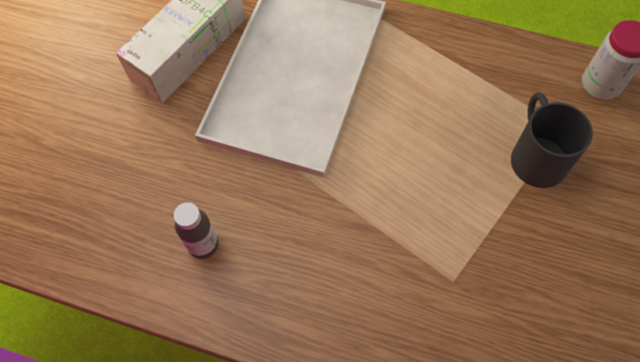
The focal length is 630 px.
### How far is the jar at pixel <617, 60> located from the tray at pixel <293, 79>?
Somewhere around 45.3 cm.

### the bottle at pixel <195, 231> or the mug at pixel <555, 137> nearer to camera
Going with the bottle.

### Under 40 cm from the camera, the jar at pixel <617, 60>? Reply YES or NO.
NO

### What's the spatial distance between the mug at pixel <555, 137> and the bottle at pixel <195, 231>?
Approximately 51.1 cm.

